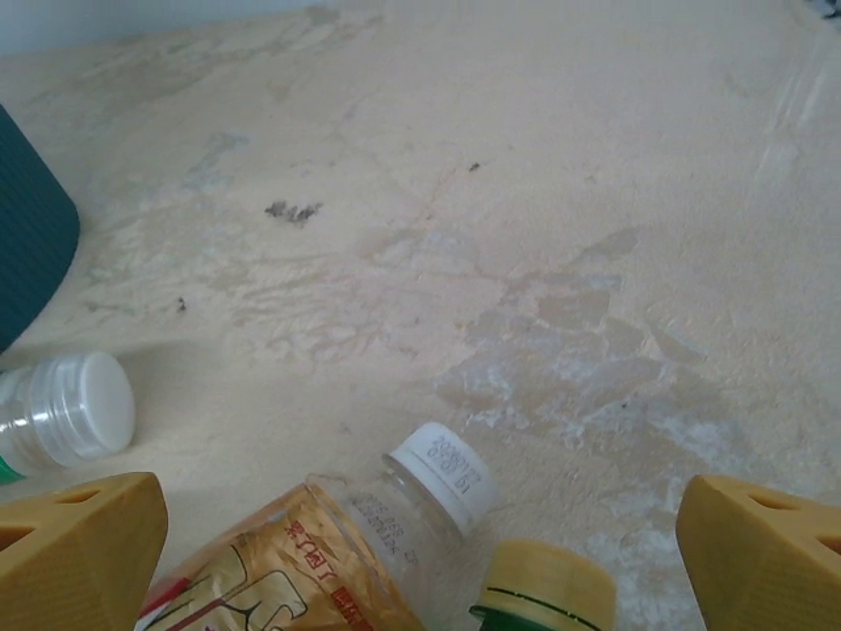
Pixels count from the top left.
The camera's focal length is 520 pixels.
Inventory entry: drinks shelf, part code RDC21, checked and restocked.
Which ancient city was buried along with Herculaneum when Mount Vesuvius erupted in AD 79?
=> The city of Pompeii was buried in that eruption.
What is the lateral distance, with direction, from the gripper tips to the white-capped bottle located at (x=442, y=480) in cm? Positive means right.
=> 0.5
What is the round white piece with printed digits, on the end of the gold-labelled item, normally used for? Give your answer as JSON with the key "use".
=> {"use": "sealing the container so its contents do not spill"}
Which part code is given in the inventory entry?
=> RDC21
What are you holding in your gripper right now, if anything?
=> Nothing, the gripper is empty
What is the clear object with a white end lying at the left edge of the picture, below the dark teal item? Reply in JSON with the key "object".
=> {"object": "plastic bottle"}
